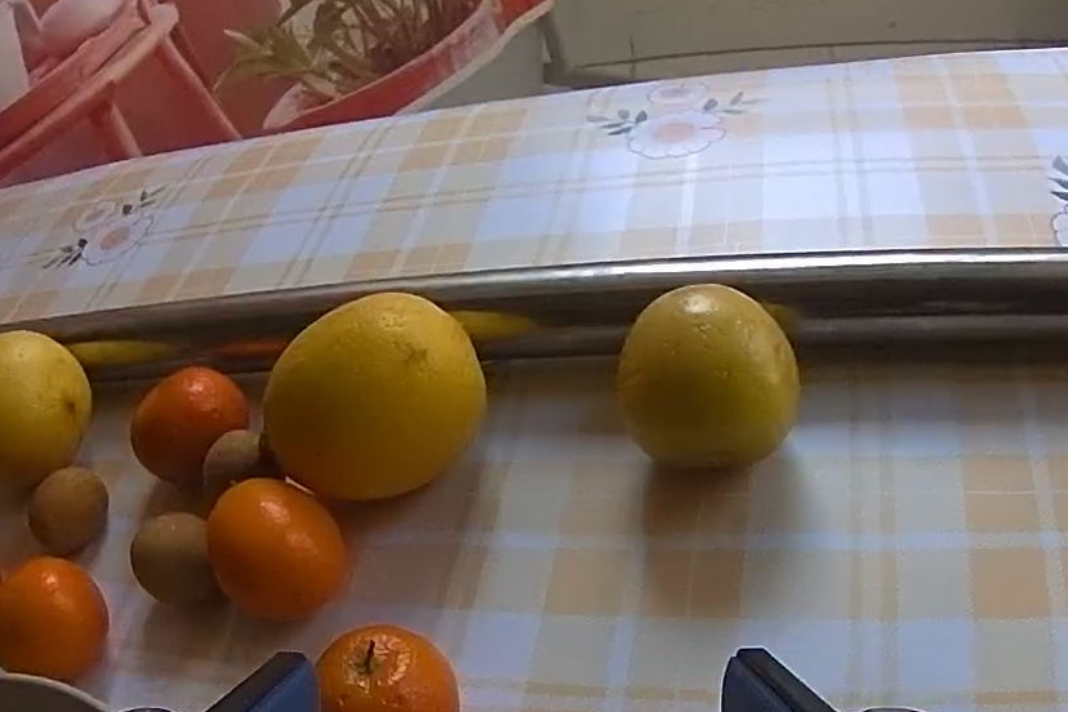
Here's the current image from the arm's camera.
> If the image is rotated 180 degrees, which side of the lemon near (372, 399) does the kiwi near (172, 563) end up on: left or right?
right
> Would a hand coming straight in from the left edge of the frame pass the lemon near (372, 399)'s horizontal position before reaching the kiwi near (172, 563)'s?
no
